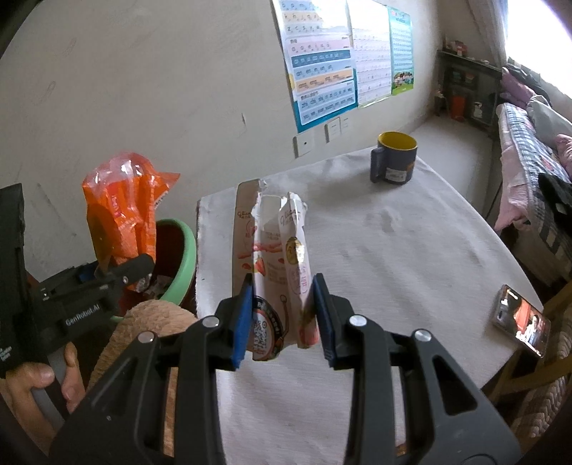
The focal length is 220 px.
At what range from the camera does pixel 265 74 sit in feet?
1.790

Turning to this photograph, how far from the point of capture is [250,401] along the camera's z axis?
0.646 ft

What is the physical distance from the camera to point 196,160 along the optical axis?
1.839 feet

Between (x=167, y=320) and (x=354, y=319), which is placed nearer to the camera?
(x=354, y=319)

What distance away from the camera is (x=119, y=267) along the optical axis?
131 mm

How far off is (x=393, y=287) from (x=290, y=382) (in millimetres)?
184

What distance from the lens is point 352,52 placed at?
0.686m

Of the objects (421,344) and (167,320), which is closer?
(421,344)

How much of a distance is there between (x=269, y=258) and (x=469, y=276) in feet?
1.060

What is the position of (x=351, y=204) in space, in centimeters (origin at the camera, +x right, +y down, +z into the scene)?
(12.2, -3.9, 38.7)

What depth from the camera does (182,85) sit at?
421 millimetres

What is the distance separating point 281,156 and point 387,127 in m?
0.819

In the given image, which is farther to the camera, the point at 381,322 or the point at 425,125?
the point at 425,125

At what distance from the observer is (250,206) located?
0.131 m

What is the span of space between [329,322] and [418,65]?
1.822m

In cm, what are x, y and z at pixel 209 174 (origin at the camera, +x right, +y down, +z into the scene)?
(-22.1, -15.1, 60.9)

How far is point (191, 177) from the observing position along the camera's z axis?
1.891ft
